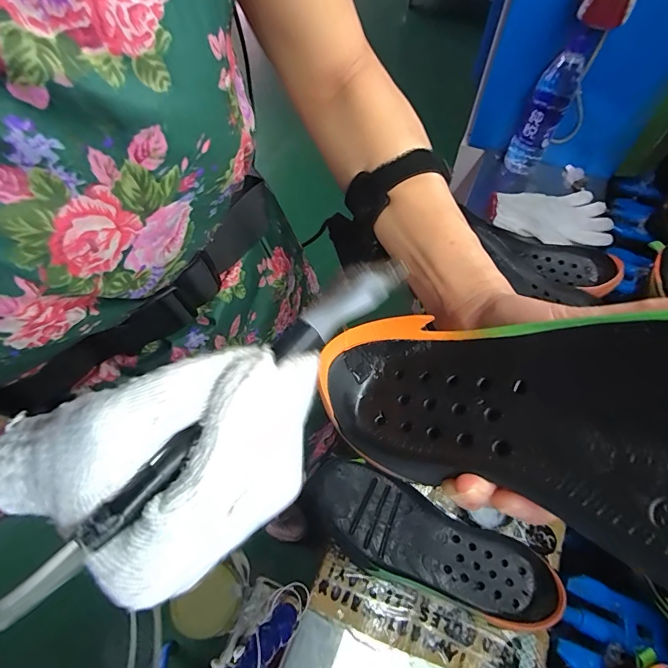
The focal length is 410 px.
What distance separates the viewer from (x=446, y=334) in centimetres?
23.4

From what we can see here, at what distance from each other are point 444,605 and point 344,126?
1.550 feet

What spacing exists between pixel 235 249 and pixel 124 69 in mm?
171

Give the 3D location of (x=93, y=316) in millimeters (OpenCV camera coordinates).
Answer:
(-122, -9, 209)

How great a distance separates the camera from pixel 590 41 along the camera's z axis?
2.040 ft

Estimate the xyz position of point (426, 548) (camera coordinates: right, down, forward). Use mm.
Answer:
(101, 234, 450)

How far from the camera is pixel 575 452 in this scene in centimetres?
16.6

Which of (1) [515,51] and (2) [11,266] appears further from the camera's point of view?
(1) [515,51]

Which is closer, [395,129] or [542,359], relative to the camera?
[542,359]

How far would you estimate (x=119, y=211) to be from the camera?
0.178m

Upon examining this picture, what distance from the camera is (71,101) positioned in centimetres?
14.2

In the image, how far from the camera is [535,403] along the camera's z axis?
18.9cm

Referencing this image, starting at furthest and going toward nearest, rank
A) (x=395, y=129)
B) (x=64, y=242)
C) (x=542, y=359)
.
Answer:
(x=395, y=129) > (x=542, y=359) > (x=64, y=242)

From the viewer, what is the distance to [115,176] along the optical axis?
169 millimetres

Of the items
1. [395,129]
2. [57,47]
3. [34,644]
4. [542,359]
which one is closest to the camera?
[57,47]

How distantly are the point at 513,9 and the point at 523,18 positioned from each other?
27 millimetres

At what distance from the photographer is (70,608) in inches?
44.78

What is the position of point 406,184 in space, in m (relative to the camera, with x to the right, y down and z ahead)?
(0.049, -0.101, 0.279)

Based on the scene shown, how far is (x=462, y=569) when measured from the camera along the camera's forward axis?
17.22 inches

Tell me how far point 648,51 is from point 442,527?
808 mm

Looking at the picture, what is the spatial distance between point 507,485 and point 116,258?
7.90 inches

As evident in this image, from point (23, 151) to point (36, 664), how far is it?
54.07 inches

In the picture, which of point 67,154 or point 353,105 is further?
point 353,105
